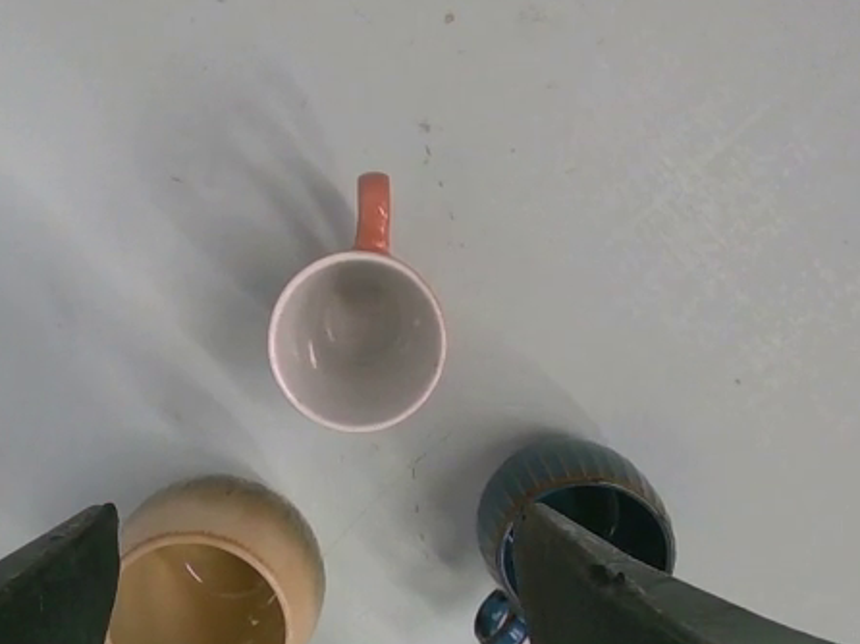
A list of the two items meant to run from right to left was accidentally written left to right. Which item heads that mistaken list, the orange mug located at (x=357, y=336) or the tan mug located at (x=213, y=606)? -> The tan mug.
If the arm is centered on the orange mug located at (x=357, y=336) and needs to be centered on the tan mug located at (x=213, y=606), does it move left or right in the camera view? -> Left.
